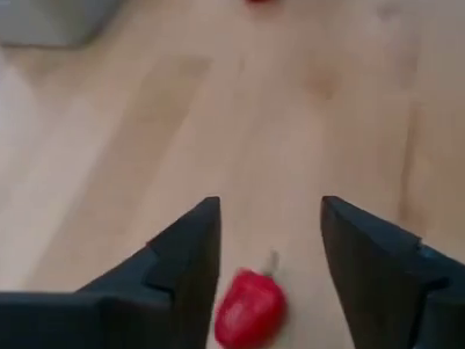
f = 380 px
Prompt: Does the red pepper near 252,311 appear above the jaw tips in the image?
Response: No.

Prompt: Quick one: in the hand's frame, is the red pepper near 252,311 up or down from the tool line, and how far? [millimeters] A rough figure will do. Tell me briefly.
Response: Shift 61 millimetres down.

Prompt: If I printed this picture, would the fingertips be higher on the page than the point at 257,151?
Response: No.

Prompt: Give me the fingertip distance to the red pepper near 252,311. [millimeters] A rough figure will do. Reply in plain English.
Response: Straight-line range from the fingertips to the red pepper near 252,311: 68 millimetres.

